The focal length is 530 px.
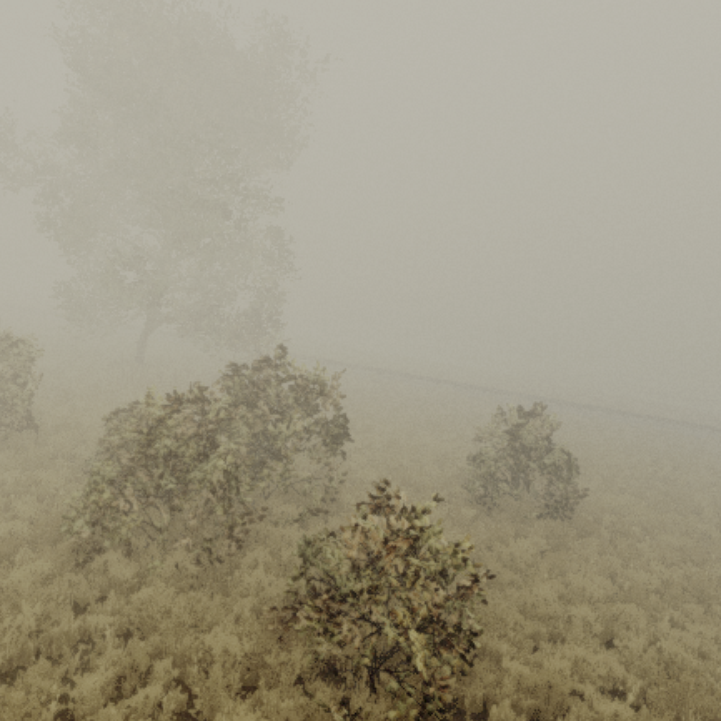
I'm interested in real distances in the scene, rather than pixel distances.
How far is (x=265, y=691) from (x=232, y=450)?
4.54 m

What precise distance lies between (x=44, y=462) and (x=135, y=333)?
28.9 metres

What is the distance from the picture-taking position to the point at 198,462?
9286 mm

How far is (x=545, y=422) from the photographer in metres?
15.1

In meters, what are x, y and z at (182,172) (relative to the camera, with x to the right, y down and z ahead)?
(-8.02, -8.52, 22.96)

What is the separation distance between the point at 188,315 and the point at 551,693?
23.6 m

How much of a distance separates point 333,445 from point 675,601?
7290 millimetres

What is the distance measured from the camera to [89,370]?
22.3 meters

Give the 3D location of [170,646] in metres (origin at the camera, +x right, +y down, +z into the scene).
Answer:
(-2.39, 3.52, 7.13)

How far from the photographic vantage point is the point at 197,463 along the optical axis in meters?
9.23

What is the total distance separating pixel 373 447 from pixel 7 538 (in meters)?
11.8

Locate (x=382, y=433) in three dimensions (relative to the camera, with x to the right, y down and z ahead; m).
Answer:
(0.84, 2.82, 22.07)

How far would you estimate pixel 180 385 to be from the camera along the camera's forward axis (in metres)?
24.8

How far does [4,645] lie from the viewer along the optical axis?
667cm

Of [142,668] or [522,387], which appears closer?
[142,668]

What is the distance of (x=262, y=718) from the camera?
19.4ft

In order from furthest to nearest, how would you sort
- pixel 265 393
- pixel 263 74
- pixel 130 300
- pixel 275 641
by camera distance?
pixel 263 74 > pixel 130 300 > pixel 265 393 > pixel 275 641

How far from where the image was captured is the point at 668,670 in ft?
27.4

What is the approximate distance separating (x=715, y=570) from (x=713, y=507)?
573cm

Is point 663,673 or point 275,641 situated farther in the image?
point 663,673

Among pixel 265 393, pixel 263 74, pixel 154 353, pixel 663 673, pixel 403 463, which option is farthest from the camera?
pixel 154 353

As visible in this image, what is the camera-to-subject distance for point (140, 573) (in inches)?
345

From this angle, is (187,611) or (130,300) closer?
(187,611)
